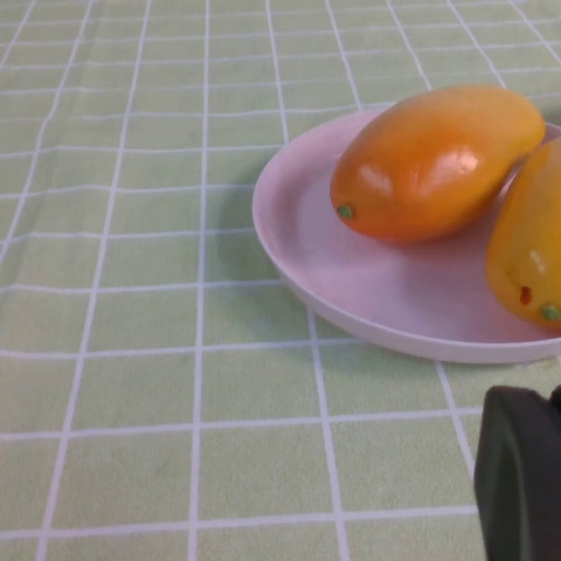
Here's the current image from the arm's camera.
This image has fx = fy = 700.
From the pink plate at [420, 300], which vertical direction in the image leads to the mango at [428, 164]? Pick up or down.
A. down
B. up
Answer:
B
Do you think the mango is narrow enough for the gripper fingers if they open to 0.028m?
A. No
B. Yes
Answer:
A
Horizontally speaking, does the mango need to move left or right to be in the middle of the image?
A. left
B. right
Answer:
A
